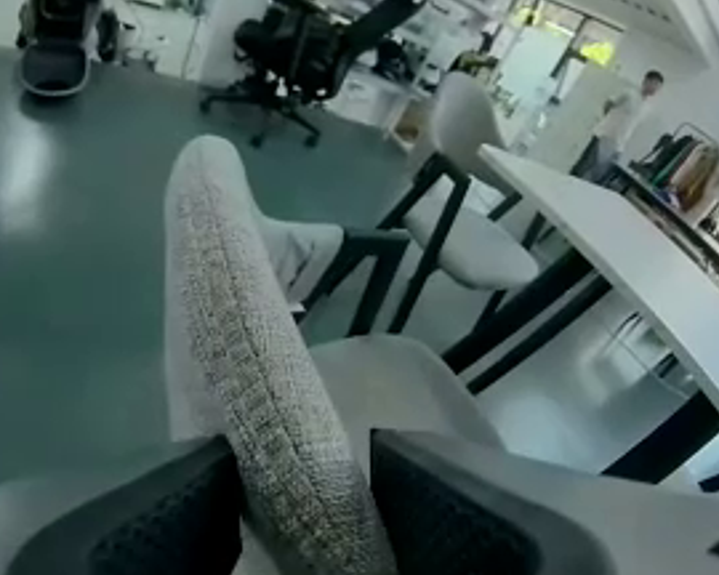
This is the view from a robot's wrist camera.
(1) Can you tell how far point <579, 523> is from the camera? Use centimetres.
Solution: About 6.2 cm.
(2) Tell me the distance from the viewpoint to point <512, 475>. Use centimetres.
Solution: About 7.9 cm.
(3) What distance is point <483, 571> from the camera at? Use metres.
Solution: About 0.073 m.
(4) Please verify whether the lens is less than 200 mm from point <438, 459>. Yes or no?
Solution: Yes.
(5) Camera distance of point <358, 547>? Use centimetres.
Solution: About 9.2 cm.
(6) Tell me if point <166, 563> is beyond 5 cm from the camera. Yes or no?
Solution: Yes.
